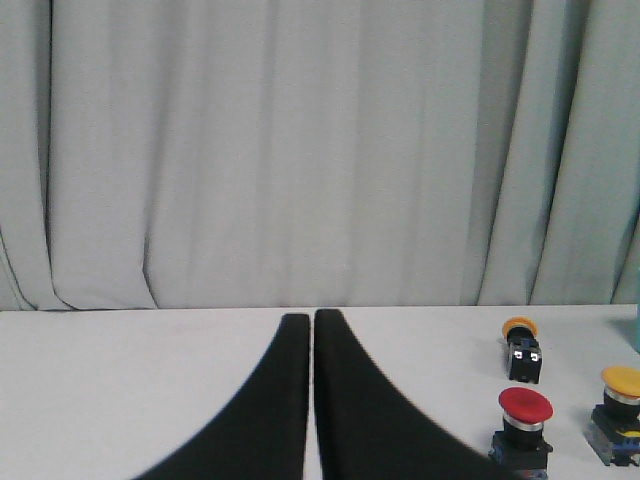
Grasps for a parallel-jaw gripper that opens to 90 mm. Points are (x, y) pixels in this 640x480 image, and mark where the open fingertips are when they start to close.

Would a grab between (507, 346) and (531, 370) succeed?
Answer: No

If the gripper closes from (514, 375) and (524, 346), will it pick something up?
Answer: No

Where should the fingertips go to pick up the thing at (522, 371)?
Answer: [[486, 356], [552, 364]]

